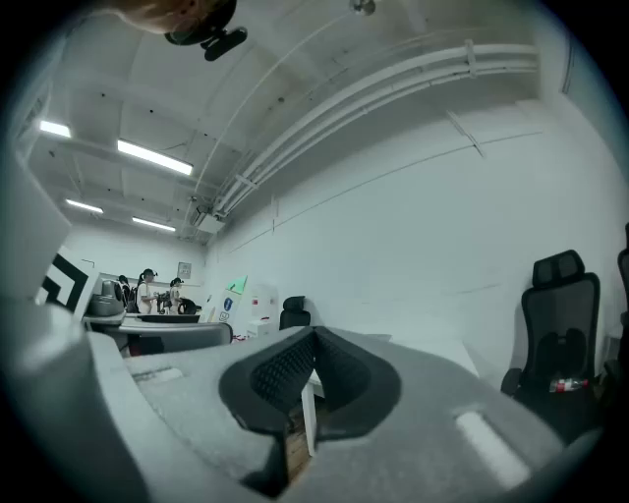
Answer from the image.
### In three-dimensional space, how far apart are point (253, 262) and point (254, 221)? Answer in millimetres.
794

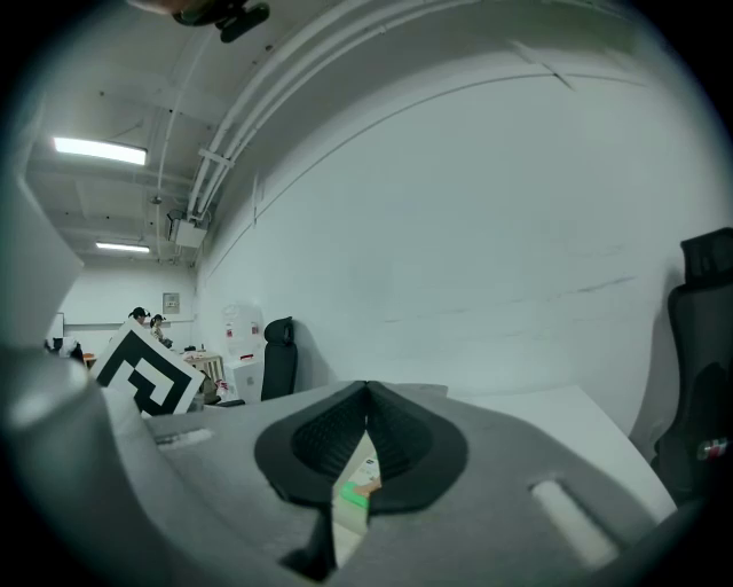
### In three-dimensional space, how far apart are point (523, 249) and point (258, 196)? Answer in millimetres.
2132

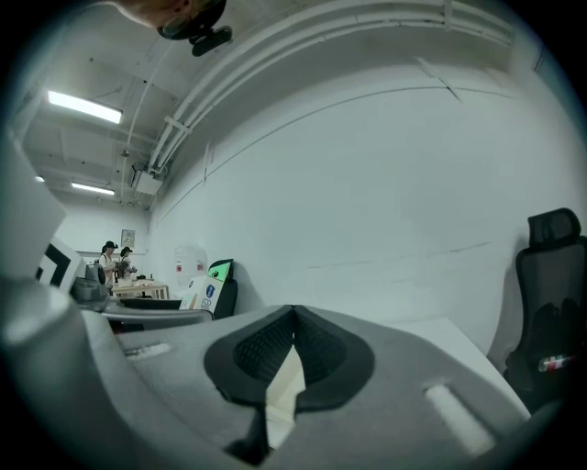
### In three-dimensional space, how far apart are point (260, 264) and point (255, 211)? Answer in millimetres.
383

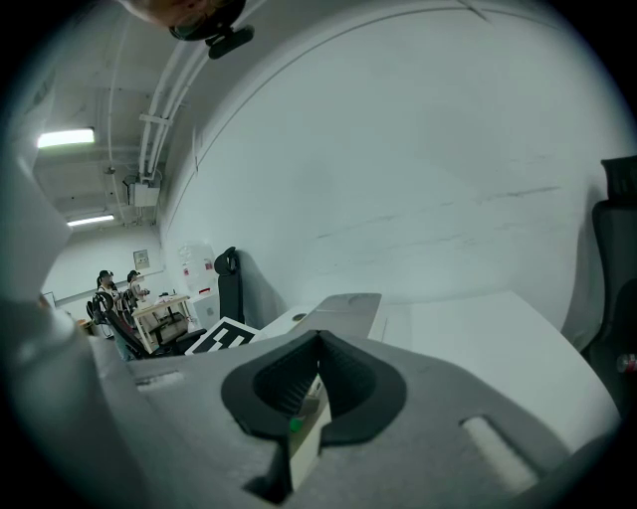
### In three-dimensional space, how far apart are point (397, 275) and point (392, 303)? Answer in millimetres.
111

